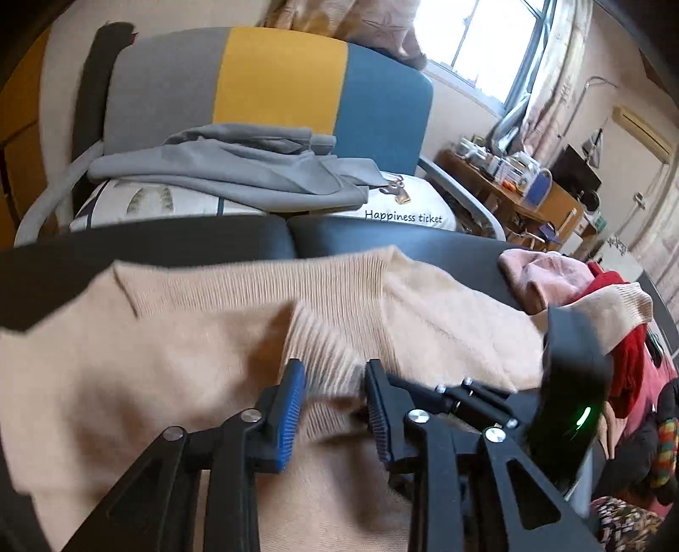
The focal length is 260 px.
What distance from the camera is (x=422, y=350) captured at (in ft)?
0.772

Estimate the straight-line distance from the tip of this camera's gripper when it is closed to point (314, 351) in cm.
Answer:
2.2

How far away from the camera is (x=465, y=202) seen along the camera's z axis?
73.7 centimetres

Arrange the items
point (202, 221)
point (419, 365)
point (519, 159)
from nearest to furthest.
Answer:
point (419, 365)
point (202, 221)
point (519, 159)

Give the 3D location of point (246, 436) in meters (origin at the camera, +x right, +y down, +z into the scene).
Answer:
(-0.027, 0.044, 0.070)

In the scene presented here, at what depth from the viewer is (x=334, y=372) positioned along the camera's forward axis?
0.462 ft

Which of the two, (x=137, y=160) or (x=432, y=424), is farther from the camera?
(x=137, y=160)

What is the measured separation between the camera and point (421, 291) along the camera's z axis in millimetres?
293

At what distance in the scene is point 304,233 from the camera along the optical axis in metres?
0.326

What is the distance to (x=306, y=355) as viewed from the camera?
0.487 ft

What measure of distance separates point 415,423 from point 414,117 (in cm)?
102.6

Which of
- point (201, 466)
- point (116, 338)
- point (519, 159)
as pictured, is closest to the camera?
point (201, 466)

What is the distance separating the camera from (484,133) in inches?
45.32

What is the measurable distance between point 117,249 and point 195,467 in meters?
0.286

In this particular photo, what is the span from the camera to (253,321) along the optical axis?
0.192 m

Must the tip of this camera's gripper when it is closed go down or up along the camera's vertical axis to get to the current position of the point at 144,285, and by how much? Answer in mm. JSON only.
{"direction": "up", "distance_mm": 43}

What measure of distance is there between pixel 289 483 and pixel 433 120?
146.5 centimetres

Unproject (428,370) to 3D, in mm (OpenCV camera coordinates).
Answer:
(88, 69, 224)

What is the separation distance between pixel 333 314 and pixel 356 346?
0.033 m

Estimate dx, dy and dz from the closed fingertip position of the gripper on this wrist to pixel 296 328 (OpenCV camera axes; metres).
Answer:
(-0.023, -0.014, 0.030)

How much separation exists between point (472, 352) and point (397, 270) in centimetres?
12.8

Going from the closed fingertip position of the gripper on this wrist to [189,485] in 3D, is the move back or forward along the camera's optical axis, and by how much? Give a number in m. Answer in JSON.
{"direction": "back", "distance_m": 0.077}

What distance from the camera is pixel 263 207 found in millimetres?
530

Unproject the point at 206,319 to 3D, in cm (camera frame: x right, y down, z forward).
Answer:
(-9.9, 1.9, 18.5)

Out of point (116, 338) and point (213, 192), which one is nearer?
point (116, 338)

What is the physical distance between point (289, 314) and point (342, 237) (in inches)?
6.77

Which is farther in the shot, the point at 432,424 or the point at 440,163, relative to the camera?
the point at 440,163
